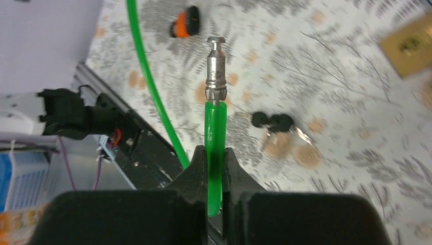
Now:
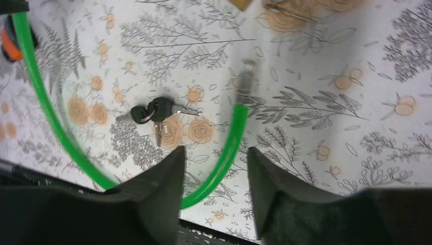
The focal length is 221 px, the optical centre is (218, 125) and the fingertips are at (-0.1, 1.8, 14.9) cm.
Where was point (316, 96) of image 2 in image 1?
out of view
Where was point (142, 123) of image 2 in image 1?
[257, 127]
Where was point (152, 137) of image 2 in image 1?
[259, 141]
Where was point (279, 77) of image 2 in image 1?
[410, 147]
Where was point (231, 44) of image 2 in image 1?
[375, 101]
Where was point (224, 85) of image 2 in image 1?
[349, 130]
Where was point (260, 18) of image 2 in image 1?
[416, 92]
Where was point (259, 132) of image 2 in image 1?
[363, 182]
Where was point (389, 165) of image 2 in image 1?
out of view
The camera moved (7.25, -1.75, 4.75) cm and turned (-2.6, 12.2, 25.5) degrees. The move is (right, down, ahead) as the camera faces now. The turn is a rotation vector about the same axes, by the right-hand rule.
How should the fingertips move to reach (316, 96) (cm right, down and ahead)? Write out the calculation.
Match in image 1: out of view, so can't triangulate
Estimated depth: about 18.7 cm
Right of the camera = (x - centre x) * depth / focal length = (316 - 218) * 18.7 / 221 = 8.3 cm
Down from the camera = (y - centre y) * depth / focal length = (96 - 125) * 18.7 / 221 = -2.5 cm
Offset = (right, down, depth) - fingertips = (8.3, -2.5, 18.7) - (-0.1, 1.8, 14.9) = (8.4, -4.3, 3.8) cm
If I closed now, would that point be between the fingertips? no
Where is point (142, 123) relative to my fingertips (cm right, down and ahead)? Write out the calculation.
Match in image 1: (257, 127)
Lens distortion: small
Corrected for the turn = (257, 127) rotated by (2.6, -12.2, -25.5) degrees = (206, 111)
Disparity in x = 206 - 142 = 64 px
Pixels from centre = 206 - 218 = -12 px
Depth = (focal length * move right - pixels from centre * move ahead) / disparity = (221 * 7.25 - (-12) * 4.75) / 64 = (1602.25 - (-57)) / 64 = 1659.25 / 64 = 25.9 cm
Right of the camera = (x - centre x) * depth / focal length = (142 - 218) * 25.9 / 221 = -8.9 cm
Down from the camera = (y - centre y) * depth / focal length = (123 - 125) * 25.9 / 221 = -0.2 cm
Offset = (right, down, depth) - fingertips = (-8.9, -0.2, 25.9) - (-0.1, 1.8, 14.9) = (-8.8, -2.0, 11.0) cm
If I closed now, would that point be between the fingertips? no
